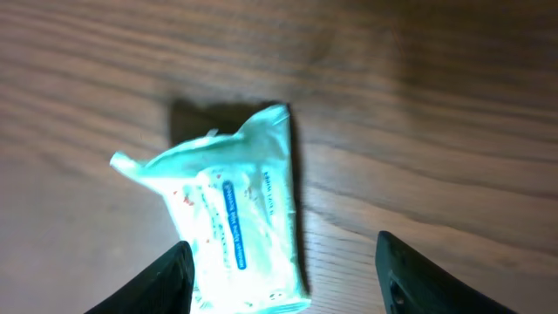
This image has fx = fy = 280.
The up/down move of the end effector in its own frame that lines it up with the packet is 0.9 cm up.
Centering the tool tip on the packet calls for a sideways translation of 2.6 cm to the left.
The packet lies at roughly 12.9 cm from the camera.
